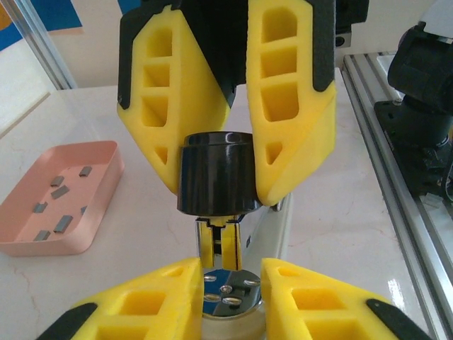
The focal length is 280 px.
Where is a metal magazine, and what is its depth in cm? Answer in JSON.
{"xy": [221, 244], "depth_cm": 8.8}
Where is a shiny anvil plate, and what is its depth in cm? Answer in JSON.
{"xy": [226, 294], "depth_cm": 9.2}
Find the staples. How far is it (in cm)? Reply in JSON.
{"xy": [60, 191], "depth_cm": 42.6}
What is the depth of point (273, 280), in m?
0.074
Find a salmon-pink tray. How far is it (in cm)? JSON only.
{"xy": [99, 151], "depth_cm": 44.5}
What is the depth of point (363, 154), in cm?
39.3
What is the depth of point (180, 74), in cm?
9.5
